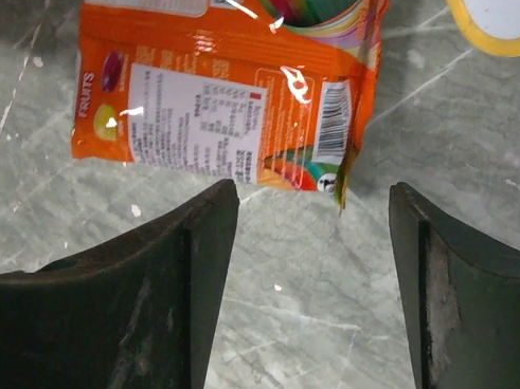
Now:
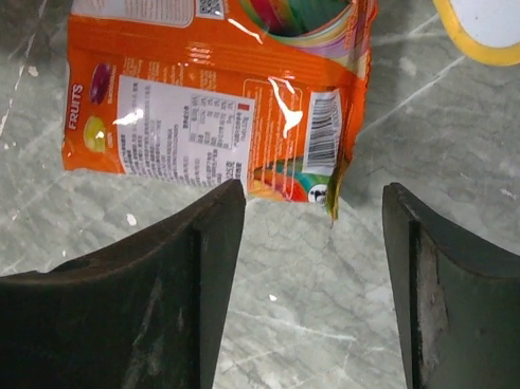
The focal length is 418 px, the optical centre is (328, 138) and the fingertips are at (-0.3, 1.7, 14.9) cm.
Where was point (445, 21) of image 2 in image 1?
[455, 13]
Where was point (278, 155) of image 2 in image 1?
[288, 144]
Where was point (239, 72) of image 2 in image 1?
[252, 61]
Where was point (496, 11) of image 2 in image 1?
[506, 3]
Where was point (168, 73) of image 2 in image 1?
[181, 62]
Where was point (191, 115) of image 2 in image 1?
[202, 104]
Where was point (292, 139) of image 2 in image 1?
[303, 127]
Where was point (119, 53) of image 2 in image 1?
[131, 42]
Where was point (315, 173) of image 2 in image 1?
[324, 162]
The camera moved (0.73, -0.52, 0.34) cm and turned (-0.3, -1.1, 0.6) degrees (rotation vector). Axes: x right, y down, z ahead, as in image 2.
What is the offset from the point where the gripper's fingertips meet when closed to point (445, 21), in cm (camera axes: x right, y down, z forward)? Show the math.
Match in image 1: (455, 13)
Lens distortion: small
Without the rotation = (455, 13) rotated by (0.3, 1.1, -0.6) degrees = (463, 8)
Disparity in x = 463 − 445 = 18 px
Pixels from centre = 463 − 328 = 135 px
Depth = (focal length × move right − pixels from centre × move ahead) ÷ disparity = (418 × 0.73 − 135 × 0.34) ÷ 18 = (305.14 − 45.9) ÷ 18 = 259.24 ÷ 18 = 14.4 cm
Right of the camera = (x − centre x) × depth ÷ focal length = (445 − 328) × 14.4 ÷ 418 = 4.0 cm
Down from the camera = (y − centre y) × depth ÷ focal length = (21 − 138) × 14.4 ÷ 418 = -4.0 cm
Offset = (right, down, depth) − fingertips = (4.0, -4.0, 14.4) − (-0.3, 1.7, 14.9) = (4.3, -5.7, -0.5) cm
Between the fingers? no
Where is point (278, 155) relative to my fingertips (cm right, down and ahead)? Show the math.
Match in image 1: (288, 144)
Lens distortion: small
Without the rotation = (288, 144) rotated by (0.3, 1.1, -0.6) degrees = (296, 142)
Disparity in x = 296 − 278 = 18 px
Pixels from centre = 296 − 328 = -32 px
Depth = (focal length × move right − pixels from centre × move ahead) ÷ disparity = (418 × 0.73 − (-32) × 0.34) ÷ 18 = (305.14 − (-10.88)) ÷ 18 = 316.02 ÷ 18 = 17.6 cm
Right of the camera = (x − centre x) × depth ÷ focal length = (278 − 328) × 17.6 ÷ 418 = -2.1 cm
Down from the camera = (y − centre y) × depth ÷ focal length = (155 − 138) × 17.6 ÷ 418 = 0.7 cm
Offset = (right, down, depth) − fingertips = (-2.1, 0.7, 17.6) − (-0.3, 1.7, 14.9) = (-1.8, -1.0, 2.7) cm
Between the fingers? no
